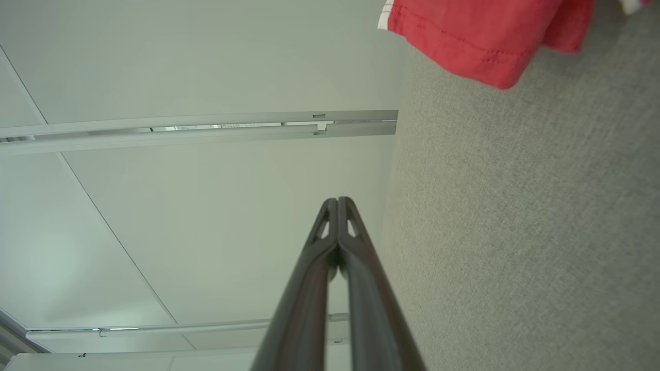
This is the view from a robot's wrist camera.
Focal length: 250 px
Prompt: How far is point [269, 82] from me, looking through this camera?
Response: 23.2 in

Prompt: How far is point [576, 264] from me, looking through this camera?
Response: 4.9 in

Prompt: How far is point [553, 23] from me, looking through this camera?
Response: 4.2 in

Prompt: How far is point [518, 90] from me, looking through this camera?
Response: 6.2 in

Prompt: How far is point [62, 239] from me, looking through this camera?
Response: 29.5 in

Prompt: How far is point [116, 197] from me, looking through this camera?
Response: 27.6 in

